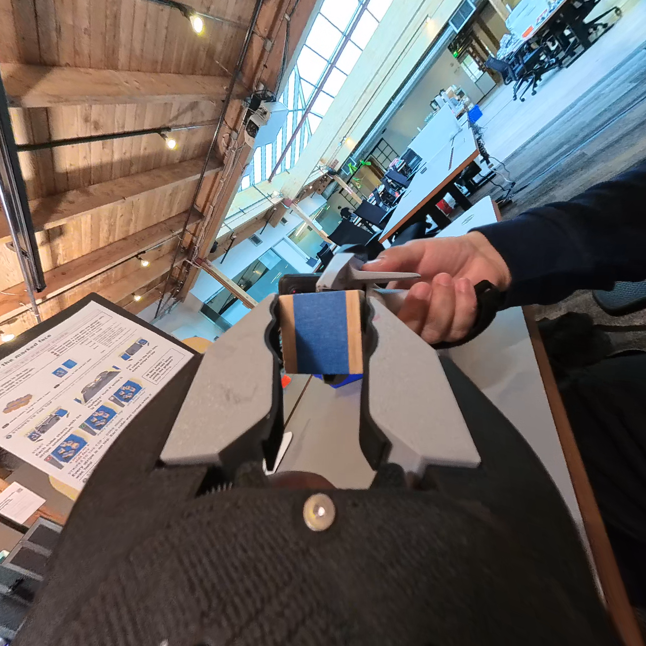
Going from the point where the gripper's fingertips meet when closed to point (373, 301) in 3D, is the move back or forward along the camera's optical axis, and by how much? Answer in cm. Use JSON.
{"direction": "back", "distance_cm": 2.9}

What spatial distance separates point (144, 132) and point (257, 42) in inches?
75.53

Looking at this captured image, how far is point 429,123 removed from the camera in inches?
117.05

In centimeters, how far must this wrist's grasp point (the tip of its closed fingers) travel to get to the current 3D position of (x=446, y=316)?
10.9

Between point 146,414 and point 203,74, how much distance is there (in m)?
4.70

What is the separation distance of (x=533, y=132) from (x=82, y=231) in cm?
578.2

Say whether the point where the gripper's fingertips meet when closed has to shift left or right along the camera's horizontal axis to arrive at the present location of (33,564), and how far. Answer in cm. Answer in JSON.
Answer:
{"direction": "left", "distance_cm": 126.7}

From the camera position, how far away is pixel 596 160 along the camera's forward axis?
186.3 centimetres

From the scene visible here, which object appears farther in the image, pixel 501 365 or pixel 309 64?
pixel 309 64

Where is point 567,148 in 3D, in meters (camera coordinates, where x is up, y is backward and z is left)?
(1.488, -2.312, -2.088)

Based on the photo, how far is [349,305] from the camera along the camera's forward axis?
127mm

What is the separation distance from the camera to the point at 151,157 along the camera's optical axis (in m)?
3.63

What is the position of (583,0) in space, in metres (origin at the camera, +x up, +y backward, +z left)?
(4.326, -3.632, -3.487)

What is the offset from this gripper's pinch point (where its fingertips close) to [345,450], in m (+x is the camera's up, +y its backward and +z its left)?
(-0.214, -0.272, -0.035)

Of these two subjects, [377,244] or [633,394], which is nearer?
[633,394]

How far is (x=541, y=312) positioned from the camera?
52.43 inches

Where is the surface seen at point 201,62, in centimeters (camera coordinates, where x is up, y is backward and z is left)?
(305.3, -317.9, 143.1)

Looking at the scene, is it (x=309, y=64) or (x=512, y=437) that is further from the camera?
(x=309, y=64)

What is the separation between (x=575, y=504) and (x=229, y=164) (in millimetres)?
5504

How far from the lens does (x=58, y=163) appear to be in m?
2.67

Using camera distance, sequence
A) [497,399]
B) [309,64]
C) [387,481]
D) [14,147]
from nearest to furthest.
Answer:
[387,481] → [497,399] → [14,147] → [309,64]

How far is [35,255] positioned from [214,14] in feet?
10.21

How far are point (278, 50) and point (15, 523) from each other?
595.3 cm

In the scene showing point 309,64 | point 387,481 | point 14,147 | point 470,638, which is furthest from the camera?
point 309,64

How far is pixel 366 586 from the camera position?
4.1 cm

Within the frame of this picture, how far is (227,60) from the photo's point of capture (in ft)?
11.42

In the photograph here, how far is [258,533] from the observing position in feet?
0.15
